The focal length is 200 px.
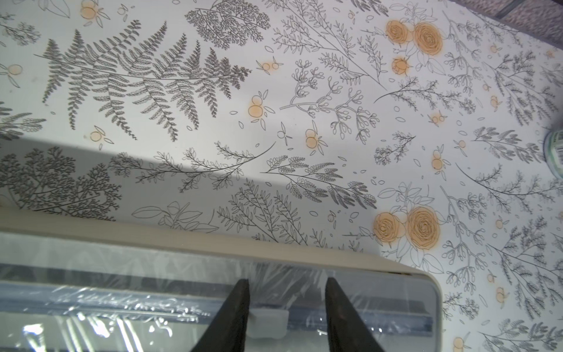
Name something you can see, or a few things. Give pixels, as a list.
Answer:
- small white slider (267, 324)

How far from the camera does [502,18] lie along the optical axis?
0.296 m

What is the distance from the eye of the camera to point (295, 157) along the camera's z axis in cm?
18.2

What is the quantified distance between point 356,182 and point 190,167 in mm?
150

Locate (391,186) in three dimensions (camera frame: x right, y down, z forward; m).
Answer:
(0.108, 0.009, 0.197)

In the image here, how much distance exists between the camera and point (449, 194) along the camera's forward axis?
0.210 metres

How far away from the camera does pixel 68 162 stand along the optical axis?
14.7 centimetres

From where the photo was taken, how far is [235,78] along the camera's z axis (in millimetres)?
181

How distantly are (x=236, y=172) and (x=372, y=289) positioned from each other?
0.126m

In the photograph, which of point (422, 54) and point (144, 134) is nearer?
point (144, 134)

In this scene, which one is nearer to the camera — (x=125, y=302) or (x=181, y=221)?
(x=125, y=302)

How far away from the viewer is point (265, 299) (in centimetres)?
10.3

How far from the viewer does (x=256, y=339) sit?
0.103m

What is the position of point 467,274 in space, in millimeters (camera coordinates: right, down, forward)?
(187, 92, 201)

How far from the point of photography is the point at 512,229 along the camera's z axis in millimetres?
219

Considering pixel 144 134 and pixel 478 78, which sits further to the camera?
pixel 478 78

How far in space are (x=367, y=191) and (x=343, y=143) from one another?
0.163 ft

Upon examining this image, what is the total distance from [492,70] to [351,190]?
250mm
